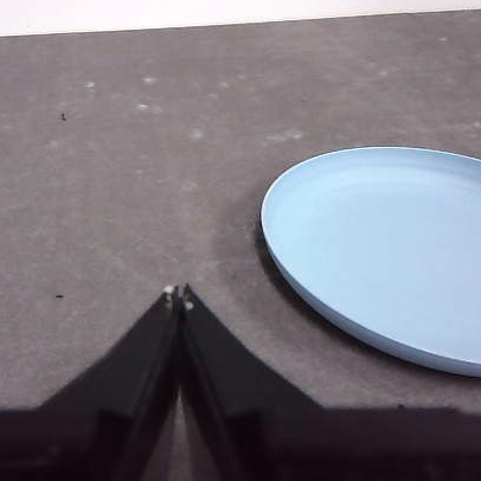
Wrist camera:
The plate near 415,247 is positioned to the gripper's right.
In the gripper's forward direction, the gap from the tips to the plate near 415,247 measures nineteen centimetres.
